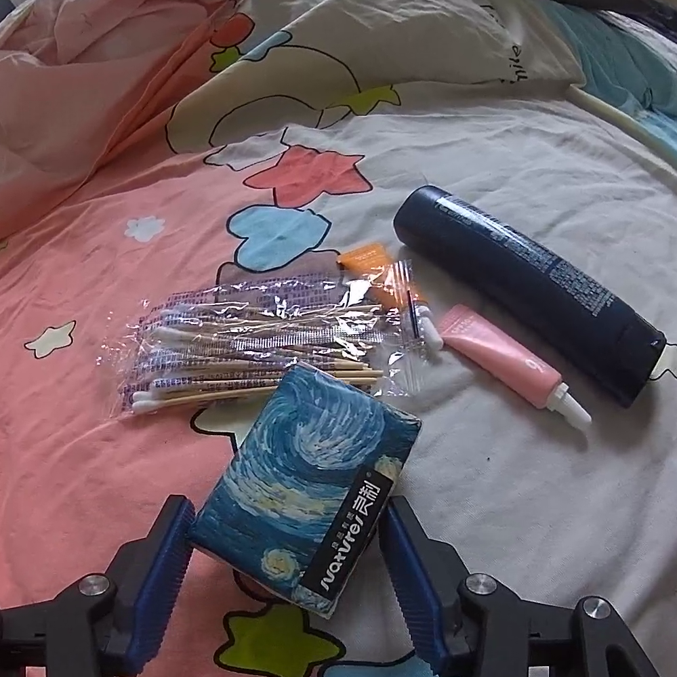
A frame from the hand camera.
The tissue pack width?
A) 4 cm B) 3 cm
A
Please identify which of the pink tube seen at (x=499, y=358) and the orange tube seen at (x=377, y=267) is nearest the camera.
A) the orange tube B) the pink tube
B
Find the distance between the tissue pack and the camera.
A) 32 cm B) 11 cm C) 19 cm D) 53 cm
B
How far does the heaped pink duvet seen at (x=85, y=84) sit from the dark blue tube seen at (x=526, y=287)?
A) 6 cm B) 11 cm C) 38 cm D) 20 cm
C
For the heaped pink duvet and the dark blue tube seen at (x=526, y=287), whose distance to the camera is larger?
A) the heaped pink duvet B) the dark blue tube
A
